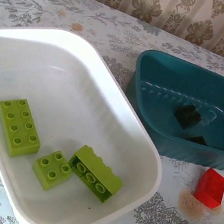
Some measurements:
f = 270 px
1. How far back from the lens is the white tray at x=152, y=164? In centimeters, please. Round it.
30
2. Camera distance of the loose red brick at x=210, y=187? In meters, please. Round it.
0.37
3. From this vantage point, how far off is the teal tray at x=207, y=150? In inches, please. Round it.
14
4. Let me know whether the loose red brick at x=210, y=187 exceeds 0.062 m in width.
No
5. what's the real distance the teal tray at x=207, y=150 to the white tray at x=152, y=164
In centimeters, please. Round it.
9
